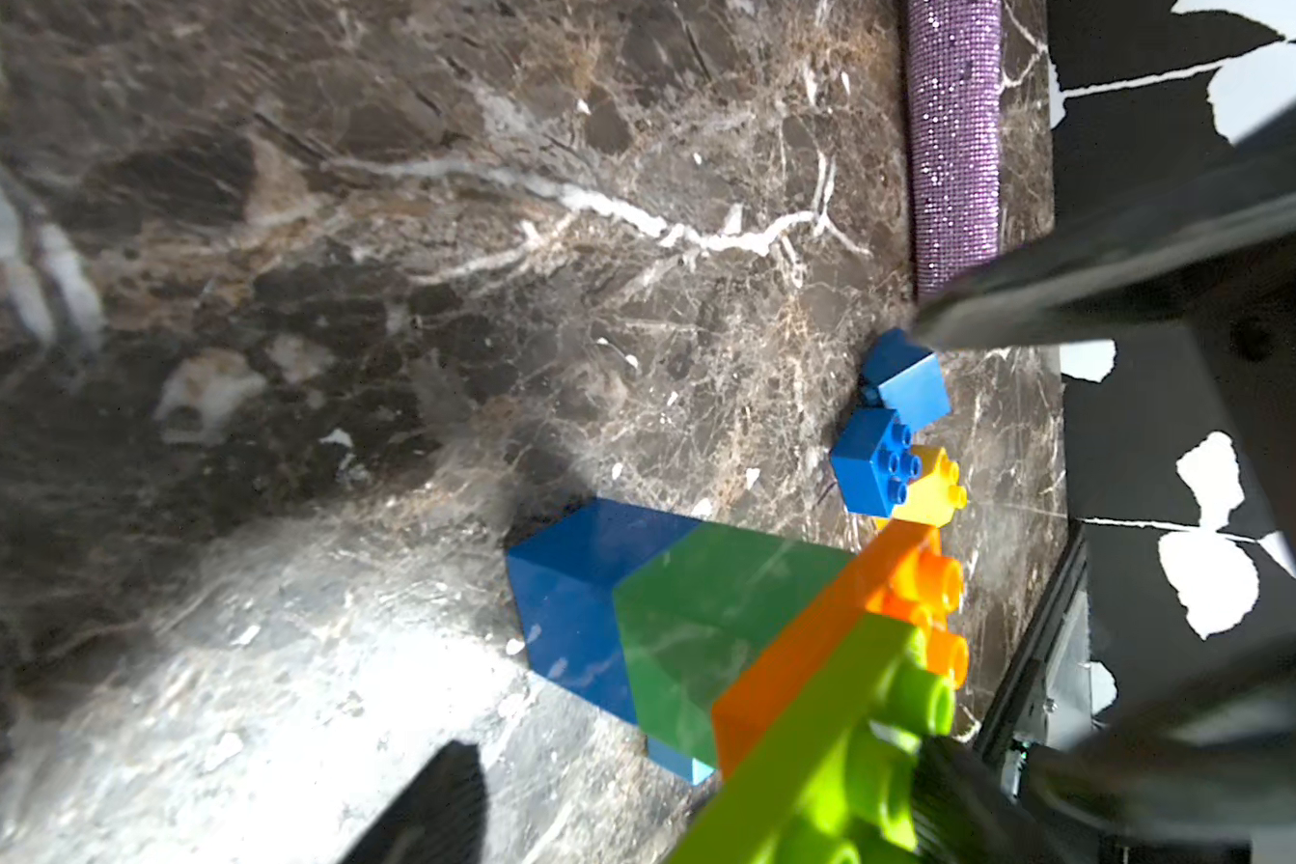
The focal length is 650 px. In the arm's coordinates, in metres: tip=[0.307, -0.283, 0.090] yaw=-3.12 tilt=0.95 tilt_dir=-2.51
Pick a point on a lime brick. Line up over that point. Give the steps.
Lime brick: pixel (792, 840)
Spot straight below the gripper: (688, 764)
Offset right in the picture: about -0.007 m, ignoring height (the point only appears right of the landing spot because of the viewpoint)
Offset up in the picture: about 0.003 m
Picture right, in the arm's axes = (cos(yaw), sin(yaw)) = (cos(-3.12), sin(-3.12)) = (-1.000, -0.022)
Picture up, in the arm's axes = (-sin(yaw), cos(yaw)) = (0.022, -1.000)
Move = offset right * picture right + offset up * picture up = -0.007 * (-1.000, -0.022) + 0.003 * (0.022, -1.000) = (0.007, -0.003) m
Target = tip + move = (0.307, -0.283) + (0.007, -0.003) = (0.314, -0.286) m
Length of the move = sqrt(0.007^2 + (-0.003)^2) = 0.008 m
Lined up to begin with (within 0.02 m)? 0.008 < 0.02, so yes
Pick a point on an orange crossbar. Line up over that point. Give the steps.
Orange crossbar: pixel (822, 637)
Spot straight below the gripper: (688, 764)
Offset right in the picture: about 0.021 m
Offset up in the picture: about 0.015 m
Picture right, in the arm's axes = (cos(yaw), sin(yaw)) = (cos(-3.12), sin(-3.12)) = (-1.000, -0.022)
Picture up, in the arm's axes = (-sin(yaw), cos(yaw)) = (0.022, -1.000)
Move = offset right * picture right + offset up * picture up = 0.021 * (-1.000, -0.022) + 0.015 * (0.022, -1.000) = (-0.021, -0.015) m
Target = tip + move = (0.307, -0.283) + (-0.021, -0.015) = (0.286, -0.298) m
Length of the move = sqrt((-0.021)^2 + (-0.015)^2) = 0.026 m
Lined up to begin with (within 0.02 m)? 0.026 >= 0.02, so no
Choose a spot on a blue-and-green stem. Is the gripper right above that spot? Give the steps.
Blue-and-green stem: pixel (628, 607)
Spot straight below the gripper: (688, 764)
Offset right in the picture: about 0.018 m, ignoring height (the point only appears left of the landing spot because of the viewpoint)
Offset up in the picture: about 0.012 m
Picture right, in the arm's axes = (cos(yaw), sin(yaw)) = (cos(-3.12), sin(-3.12)) = (-1.000, -0.022)
Picture up, in the arm's axes = (-sin(yaw), cos(yaw)) = (0.022, -1.000)
Move = offset right * picture right + offset up * picture up = 0.018 * (-1.000, -0.022) + 0.012 * (0.022, -1.000) = (-0.018, -0.012) m
Target = tip + move = (0.307, -0.283) + (-0.018, -0.012) = (0.289, -0.295) m
Length of the move = sqrt((-0.018)^2 + (-0.012)^2) = 0.022 m
Lined up (within 0.02 m)? 0.022 >= 0.02, so no
